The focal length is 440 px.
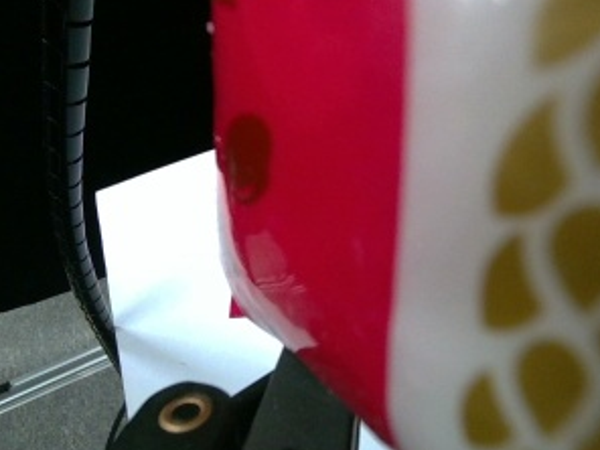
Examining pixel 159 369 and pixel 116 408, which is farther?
pixel 116 408

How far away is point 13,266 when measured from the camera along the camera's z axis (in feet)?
3.451

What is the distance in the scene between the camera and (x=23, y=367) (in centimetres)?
121.5

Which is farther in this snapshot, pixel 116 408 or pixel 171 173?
pixel 116 408

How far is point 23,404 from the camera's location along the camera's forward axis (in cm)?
111.5

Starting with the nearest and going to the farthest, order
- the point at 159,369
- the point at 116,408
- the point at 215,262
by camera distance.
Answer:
the point at 159,369 → the point at 215,262 → the point at 116,408

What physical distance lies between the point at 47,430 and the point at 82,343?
24.8 centimetres

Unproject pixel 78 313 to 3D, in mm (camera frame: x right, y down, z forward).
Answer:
(-654, 261, 1349)

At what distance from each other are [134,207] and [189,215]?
58 mm

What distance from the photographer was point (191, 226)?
1.076ft

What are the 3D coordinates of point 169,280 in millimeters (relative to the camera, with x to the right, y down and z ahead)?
(-81, 35, 281)

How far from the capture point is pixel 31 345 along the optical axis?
1.280 metres

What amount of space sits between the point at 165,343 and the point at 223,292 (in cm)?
4.3

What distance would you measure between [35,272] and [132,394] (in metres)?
1.029

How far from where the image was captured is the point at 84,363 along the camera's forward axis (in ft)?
3.874

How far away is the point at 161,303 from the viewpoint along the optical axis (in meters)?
0.267

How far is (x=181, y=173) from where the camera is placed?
40.2cm

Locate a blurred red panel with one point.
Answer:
(317, 181)
